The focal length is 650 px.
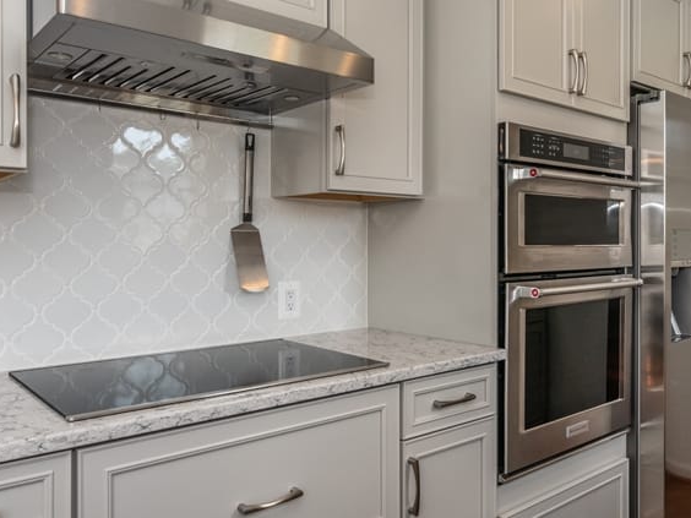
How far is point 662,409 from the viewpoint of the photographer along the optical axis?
2260 mm

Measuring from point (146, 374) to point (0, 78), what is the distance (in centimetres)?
70

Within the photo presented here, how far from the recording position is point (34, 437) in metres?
1.07

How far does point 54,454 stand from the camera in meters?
1.10

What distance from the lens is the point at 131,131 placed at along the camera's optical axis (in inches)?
70.0

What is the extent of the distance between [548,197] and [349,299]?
2.47 feet

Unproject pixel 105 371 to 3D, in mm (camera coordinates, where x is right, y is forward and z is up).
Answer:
(-571, 1591, -270)

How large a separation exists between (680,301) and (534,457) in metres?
1.04

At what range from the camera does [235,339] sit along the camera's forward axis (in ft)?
6.51

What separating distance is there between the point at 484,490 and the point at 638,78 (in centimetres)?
156

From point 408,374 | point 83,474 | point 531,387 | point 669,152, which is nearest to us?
point 83,474

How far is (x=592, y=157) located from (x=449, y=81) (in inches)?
21.1

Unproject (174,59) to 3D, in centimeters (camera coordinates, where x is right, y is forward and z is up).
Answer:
(-37, 145, 44)

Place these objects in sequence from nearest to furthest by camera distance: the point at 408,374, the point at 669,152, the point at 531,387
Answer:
the point at 408,374 < the point at 531,387 < the point at 669,152

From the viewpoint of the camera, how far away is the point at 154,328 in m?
1.82

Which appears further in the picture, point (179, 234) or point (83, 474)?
point (179, 234)

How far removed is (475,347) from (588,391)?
498mm

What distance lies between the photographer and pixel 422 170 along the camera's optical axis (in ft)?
6.62

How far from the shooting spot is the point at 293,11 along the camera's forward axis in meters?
1.66

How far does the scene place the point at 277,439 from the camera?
1368 millimetres

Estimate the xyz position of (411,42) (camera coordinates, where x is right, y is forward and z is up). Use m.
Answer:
(0.20, 1.95, 0.66)

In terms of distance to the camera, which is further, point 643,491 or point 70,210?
point 643,491

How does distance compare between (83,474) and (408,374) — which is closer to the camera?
(83,474)
